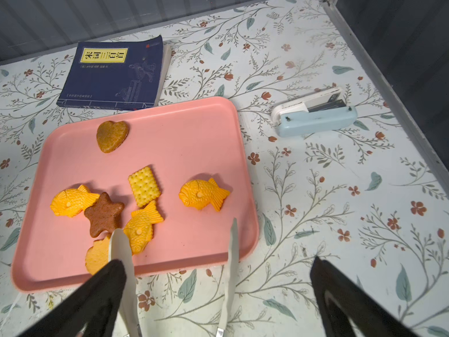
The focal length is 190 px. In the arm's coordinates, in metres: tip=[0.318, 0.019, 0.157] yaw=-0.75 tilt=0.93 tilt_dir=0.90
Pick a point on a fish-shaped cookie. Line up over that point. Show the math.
Fish-shaped cookie: at (199, 193)
Spot straight below the gripper: (233, 269)
Error right in the picture ≈ -0.041 m
Error up in the picture ≈ 0.078 m
Picture right, in the arm's axes = (cos(yaw), sin(yaw)) = (cos(-0.75), sin(-0.75)) = (0.732, -0.682)
Picture up, in the arm's axes = (-sin(yaw), cos(yaw)) = (0.682, 0.732)
Move = error right * picture right + error up * picture up = -0.041 * (0.732, -0.682) + 0.078 * (0.682, 0.732) = (0.023, 0.085) m
Goal = tip + move = (0.318, 0.019) + (0.023, 0.085) = (0.341, 0.104) m
Length of the move = sqrt(0.023^2 + 0.085^2) = 0.088 m
Already lined up (within 0.02 m)? 0.088 >= 0.02, so no
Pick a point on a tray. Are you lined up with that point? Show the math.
Tray: at (184, 138)
Spot straight below the gripper: (233, 269)
Error right in the picture ≈ -0.071 m
Error up in the picture ≈ 0.162 m
Picture right, in the arm's axes = (cos(yaw), sin(yaw)) = (cos(-0.75), sin(-0.75)) = (0.732, -0.682)
Picture up, in the arm's axes = (-sin(yaw), cos(yaw)) = (0.682, 0.732)
Move = error right * picture right + error up * picture up = -0.071 * (0.732, -0.682) + 0.162 * (0.682, 0.732) = (0.059, 0.167) m
Goal = tip + move = (0.318, 0.019) + (0.059, 0.167) = (0.377, 0.186) m
Length of the move = sqrt(0.059^2 + 0.167^2) = 0.177 m
Lined up (within 0.02 m)? 0.177 >= 0.02, so no
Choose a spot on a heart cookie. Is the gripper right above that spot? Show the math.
Heart cookie: at (113, 131)
Spot straight below the gripper: (233, 269)
Error right in the picture ≈ -0.181 m
Error up in the picture ≈ 0.173 m
Picture right, in the arm's axes = (cos(yaw), sin(yaw)) = (cos(-0.75), sin(-0.75)) = (0.732, -0.682)
Picture up, in the arm's axes = (-sin(yaw), cos(yaw)) = (0.682, 0.732)
Move = error right * picture right + error up * picture up = -0.181 * (0.732, -0.682) + 0.173 * (0.682, 0.732) = (-0.015, 0.250) m
Goal = tip + move = (0.318, 0.019) + (-0.015, 0.250) = (0.303, 0.269) m
Length of the move = sqrt((-0.015)^2 + 0.250^2) = 0.250 m
Lined up (within 0.02 m)? 0.250 >= 0.02, so no
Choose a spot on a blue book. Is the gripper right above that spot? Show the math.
Blue book: at (117, 74)
Spot straight below the gripper: (233, 269)
Error right in the picture ≈ -0.201 m
Error up in the picture ≈ 0.283 m
Picture right, in the arm's axes = (cos(yaw), sin(yaw)) = (cos(-0.75), sin(-0.75)) = (0.732, -0.682)
Picture up, in the arm's axes = (-sin(yaw), cos(yaw)) = (0.682, 0.732)
Move = error right * picture right + error up * picture up = -0.201 * (0.732, -0.682) + 0.283 * (0.682, 0.732) = (0.046, 0.344) m
Goal = tip + move = (0.318, 0.019) + (0.046, 0.344) = (0.364, 0.363) m
Length of the move = sqrt(0.046^2 + 0.344^2) = 0.347 m
Lined up (within 0.02 m)? 0.347 >= 0.02, so no
